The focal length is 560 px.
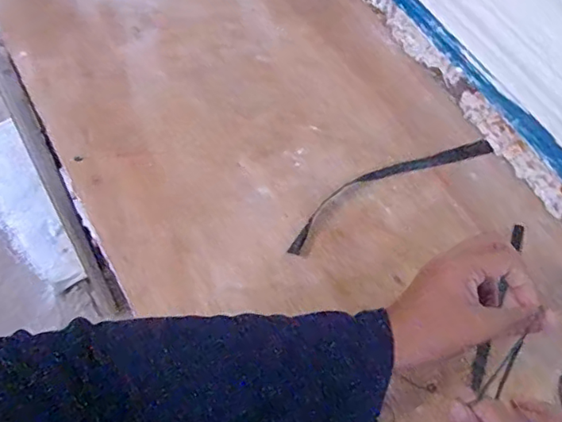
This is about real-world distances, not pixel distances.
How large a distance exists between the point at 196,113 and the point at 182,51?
8.7cm

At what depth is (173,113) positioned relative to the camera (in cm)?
54.7

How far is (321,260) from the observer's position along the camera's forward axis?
18.56 inches

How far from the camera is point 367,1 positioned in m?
0.63

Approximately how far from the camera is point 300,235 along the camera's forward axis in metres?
0.47

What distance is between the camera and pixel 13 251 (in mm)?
1316

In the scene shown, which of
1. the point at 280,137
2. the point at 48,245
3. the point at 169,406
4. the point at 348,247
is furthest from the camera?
the point at 48,245

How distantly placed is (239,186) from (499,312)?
0.25 m

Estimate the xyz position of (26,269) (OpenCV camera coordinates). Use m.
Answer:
(-0.593, 0.136, 1.300)

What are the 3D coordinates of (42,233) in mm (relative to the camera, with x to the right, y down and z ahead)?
(-572, 54, 1337)

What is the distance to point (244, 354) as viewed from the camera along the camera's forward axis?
1.312 ft

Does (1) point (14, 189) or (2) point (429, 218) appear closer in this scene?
(2) point (429, 218)

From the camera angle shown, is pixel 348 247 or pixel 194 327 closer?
pixel 194 327

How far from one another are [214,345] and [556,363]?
10.73 inches

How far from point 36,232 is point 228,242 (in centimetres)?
101.5

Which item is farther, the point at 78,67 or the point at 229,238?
the point at 78,67

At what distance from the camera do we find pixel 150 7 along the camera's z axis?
622 millimetres

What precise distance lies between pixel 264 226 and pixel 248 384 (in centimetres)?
14.1

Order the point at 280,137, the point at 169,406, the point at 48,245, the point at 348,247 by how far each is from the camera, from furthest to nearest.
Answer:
1. the point at 48,245
2. the point at 280,137
3. the point at 348,247
4. the point at 169,406

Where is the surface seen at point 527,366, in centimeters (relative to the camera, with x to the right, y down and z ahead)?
(19.6, 12.4, 44.4)

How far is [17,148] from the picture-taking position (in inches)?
55.95

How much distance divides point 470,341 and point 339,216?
16.9cm

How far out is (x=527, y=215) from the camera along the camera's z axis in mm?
516
